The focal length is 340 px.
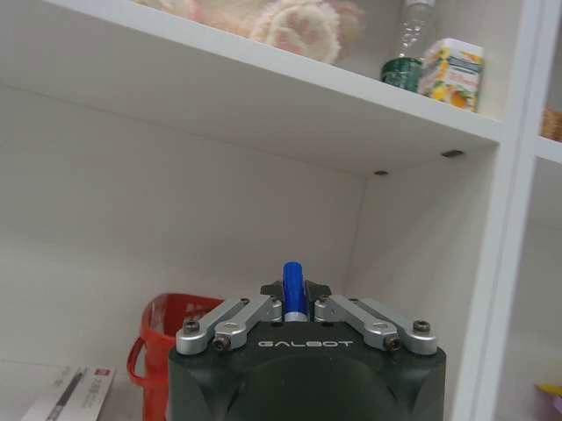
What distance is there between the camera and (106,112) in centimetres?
43.1

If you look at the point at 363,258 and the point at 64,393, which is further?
the point at 363,258

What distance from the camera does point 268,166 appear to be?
0.47 meters

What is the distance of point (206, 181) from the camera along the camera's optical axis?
457mm

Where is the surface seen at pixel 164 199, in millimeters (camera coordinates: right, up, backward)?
(-146, 17, -445)

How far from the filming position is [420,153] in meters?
0.34

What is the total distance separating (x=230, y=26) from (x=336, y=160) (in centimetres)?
19.8

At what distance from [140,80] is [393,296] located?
1.096 feet

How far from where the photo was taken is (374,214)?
1.516ft

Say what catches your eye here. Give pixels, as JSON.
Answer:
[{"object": "blue-capped pen", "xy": [294, 290]}]

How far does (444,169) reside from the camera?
340 mm

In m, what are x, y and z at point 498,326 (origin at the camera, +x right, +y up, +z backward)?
(0.179, -0.092, -0.275)

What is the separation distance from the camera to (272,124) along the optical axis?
0.35 metres

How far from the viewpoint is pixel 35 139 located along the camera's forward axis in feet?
1.36

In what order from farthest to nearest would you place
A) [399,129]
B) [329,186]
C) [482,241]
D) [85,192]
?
[329,186] > [85,192] > [399,129] > [482,241]

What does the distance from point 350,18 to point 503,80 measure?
0.16 meters

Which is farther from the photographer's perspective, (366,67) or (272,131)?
(366,67)

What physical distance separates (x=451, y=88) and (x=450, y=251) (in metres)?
0.15
